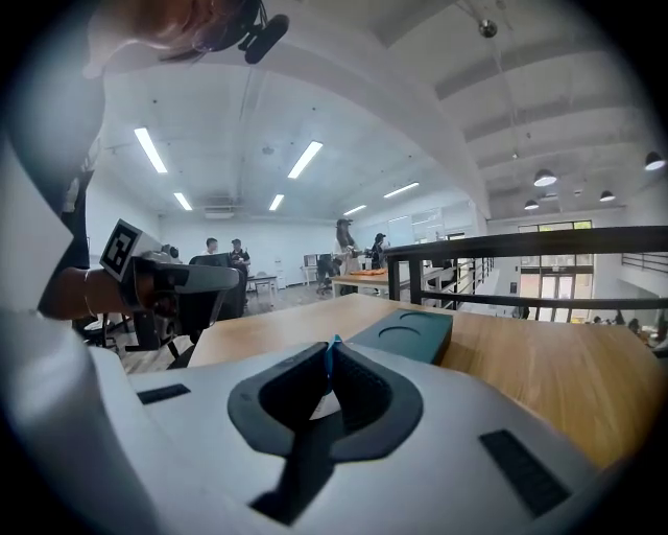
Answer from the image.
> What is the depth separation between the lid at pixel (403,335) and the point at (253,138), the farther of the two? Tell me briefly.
Looks like 7.4 feet.
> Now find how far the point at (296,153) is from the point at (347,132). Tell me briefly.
Somewhere around 4.3 feet.
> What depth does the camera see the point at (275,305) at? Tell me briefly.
About 13.3 feet from the camera.
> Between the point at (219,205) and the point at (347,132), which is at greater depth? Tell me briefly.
The point at (219,205).
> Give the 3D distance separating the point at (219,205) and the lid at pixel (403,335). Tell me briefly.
Around 20.5 feet.
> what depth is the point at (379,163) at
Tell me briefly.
About 13.6 feet from the camera.
